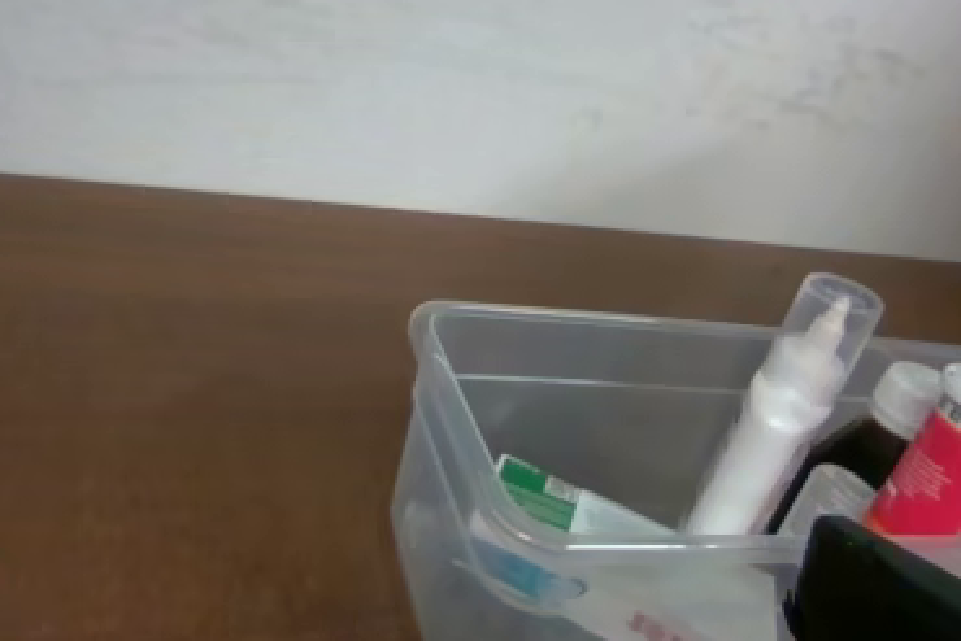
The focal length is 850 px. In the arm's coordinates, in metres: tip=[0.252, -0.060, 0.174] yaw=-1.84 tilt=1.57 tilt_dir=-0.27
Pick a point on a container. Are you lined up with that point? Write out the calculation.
Container: at (593, 395)
Going straight down, the gripper lands: below the picture
Error right in the picture ≈ 0.116 m
Error up in the picture ≈ 0.242 m
Picture right, in the arm's axes = (cos(yaw), sin(yaw)) = (cos(-1.84), sin(-1.84)) = (-0.266, -0.964)
Picture up, in the arm's axes = (-sin(yaw), cos(yaw)) = (0.964, -0.266)
Move = error right × picture right + error up × picture up = 0.116 × (-0.266, -0.964) + 0.242 × (0.964, -0.266) = (0.202, -0.176) m
Target = tip + move = (0.252, -0.060) + (0.202, -0.176) = (0.454, -0.236) m
Distance to move = √(0.202² + (-0.176)²) = 0.268 m
Lined up (within 0.02 m)? 0.268 ≥ 0.02, so no
